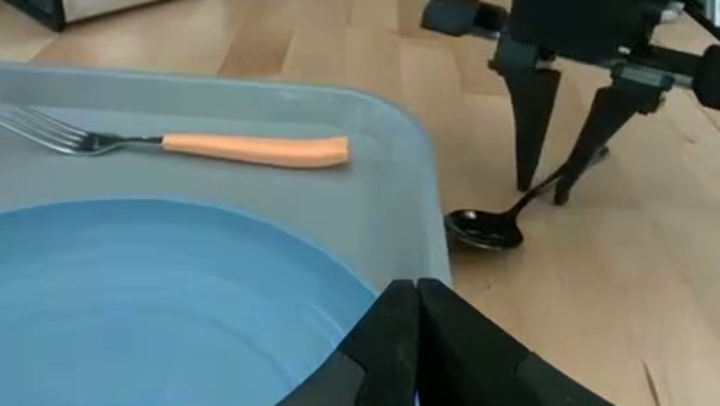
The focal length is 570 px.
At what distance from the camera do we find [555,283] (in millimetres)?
282

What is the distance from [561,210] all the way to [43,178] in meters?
0.294

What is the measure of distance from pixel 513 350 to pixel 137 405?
0.177 meters

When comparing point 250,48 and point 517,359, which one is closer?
point 517,359

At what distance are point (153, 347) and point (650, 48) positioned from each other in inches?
11.04

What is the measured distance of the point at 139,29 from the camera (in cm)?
48.4

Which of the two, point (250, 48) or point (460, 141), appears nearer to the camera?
point (460, 141)

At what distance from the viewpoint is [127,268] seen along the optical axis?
25.5 centimetres

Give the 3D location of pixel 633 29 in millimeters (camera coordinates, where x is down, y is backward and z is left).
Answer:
(-77, -250, -121)

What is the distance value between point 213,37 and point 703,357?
41.8 cm

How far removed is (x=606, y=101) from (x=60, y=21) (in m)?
0.419

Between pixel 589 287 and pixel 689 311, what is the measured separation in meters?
0.048

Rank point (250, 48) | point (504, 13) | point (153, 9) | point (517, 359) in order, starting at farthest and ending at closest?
point (153, 9)
point (250, 48)
point (504, 13)
point (517, 359)

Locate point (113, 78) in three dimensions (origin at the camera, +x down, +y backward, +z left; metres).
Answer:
(-0.082, -0.374, 0.163)

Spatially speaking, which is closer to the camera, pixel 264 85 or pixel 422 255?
pixel 422 255

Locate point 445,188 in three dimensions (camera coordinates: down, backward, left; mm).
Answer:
(-8, -338, -50)

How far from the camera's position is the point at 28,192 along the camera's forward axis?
0.994 feet

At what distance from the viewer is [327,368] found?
6.9 centimetres

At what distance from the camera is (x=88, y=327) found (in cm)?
23.3

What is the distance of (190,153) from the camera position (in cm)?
34.5

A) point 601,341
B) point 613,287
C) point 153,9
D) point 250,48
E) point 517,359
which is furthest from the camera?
point 153,9

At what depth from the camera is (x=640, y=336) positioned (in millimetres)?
259

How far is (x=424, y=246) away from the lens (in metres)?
0.282
